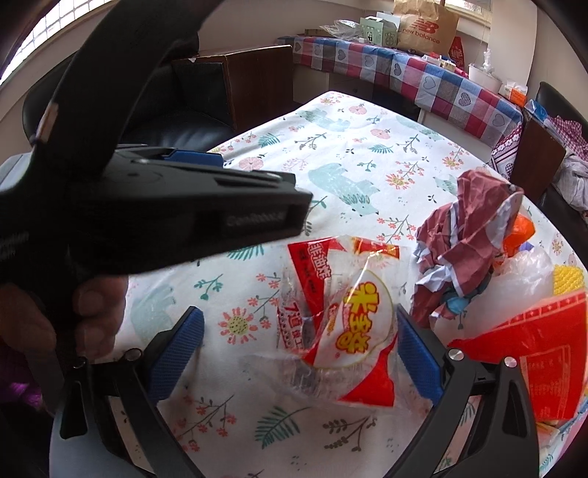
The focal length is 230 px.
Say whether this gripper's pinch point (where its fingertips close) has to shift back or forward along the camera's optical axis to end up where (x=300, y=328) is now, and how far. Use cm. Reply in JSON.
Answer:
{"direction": "back", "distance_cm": 2.1}

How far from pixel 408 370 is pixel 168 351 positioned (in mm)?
104

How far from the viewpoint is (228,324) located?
0.379 ft

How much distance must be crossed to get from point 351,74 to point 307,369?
1132 millimetres

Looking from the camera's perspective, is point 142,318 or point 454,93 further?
point 454,93

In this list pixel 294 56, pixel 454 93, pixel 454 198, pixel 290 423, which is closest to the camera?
pixel 290 423

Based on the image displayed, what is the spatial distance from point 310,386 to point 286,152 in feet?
0.63

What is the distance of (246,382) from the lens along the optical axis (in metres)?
0.10

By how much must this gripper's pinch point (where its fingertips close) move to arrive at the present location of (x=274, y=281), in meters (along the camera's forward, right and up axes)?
(0.002, -0.013, 0.014)

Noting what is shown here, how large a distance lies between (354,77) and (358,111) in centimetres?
83.9

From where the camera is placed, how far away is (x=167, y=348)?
73 mm

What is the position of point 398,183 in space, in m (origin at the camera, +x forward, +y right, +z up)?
(0.178, 0.090, 0.052)

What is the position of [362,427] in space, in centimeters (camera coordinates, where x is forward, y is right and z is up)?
(8.1, 3.4, -9.2)

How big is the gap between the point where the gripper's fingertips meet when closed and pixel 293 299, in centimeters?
1.7

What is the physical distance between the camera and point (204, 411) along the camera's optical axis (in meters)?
0.09

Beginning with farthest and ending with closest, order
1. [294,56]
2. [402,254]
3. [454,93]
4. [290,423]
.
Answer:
[294,56], [454,93], [402,254], [290,423]

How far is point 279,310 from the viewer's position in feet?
0.38

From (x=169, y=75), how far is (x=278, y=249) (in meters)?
0.85

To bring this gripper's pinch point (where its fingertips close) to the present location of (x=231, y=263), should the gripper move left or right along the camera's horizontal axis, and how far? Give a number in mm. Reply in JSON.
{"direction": "left", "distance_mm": 41}

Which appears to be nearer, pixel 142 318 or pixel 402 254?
pixel 142 318

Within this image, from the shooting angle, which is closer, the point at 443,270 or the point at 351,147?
the point at 443,270

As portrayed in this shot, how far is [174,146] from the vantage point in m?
0.45

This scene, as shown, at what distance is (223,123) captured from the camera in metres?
0.50

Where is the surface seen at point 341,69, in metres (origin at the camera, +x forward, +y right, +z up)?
(0.823, 0.218, 0.820)

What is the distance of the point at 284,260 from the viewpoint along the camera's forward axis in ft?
0.46

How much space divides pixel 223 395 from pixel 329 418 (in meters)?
0.06

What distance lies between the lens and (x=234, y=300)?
12.4 centimetres
